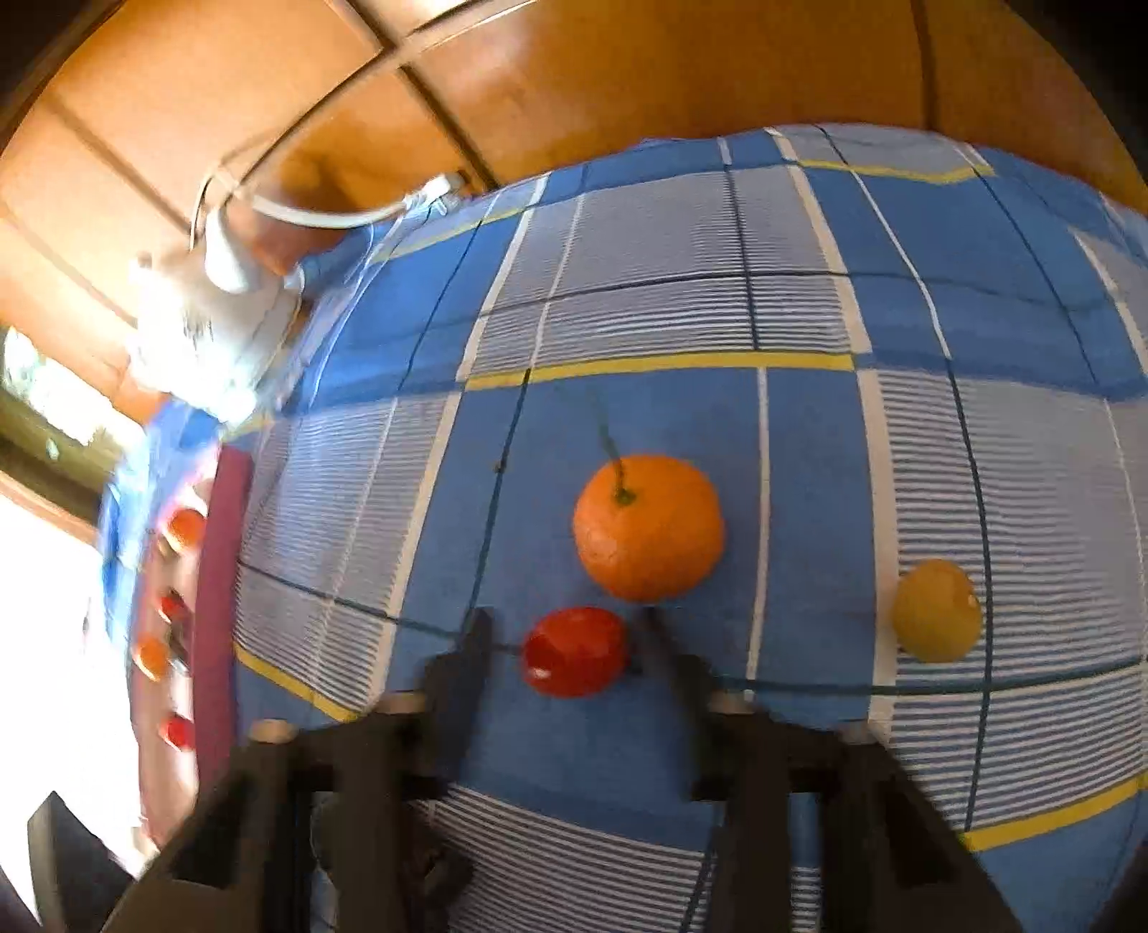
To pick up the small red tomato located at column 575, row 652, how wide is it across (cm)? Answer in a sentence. The small red tomato located at column 575, row 652 measures 2.8 cm across.
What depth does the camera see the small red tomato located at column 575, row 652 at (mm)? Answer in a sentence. Seen from the camera, the small red tomato located at column 575, row 652 lies at a depth of 108 mm.
